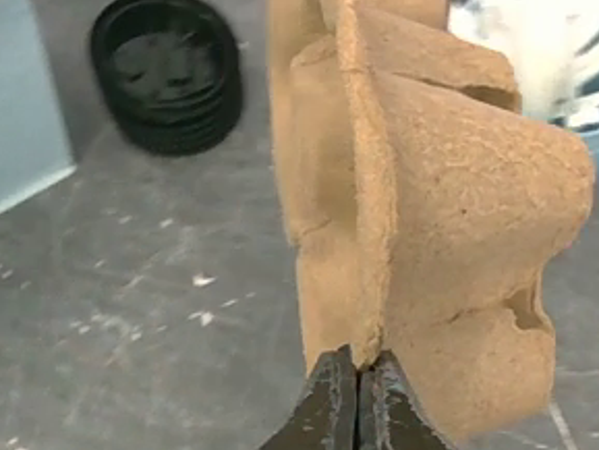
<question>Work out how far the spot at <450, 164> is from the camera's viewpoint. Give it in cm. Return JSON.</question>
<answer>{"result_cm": 14.1}</answer>
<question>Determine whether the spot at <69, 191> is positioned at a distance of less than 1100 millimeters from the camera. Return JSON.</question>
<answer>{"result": true}</answer>
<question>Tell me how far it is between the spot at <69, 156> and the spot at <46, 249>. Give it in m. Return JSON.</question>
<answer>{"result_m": 0.060}</answer>
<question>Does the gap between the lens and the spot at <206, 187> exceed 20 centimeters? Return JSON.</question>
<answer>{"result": true}</answer>
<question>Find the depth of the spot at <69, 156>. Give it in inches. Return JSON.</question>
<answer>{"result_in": 22.5}</answer>
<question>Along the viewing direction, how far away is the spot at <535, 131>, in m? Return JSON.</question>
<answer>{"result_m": 0.157}</answer>
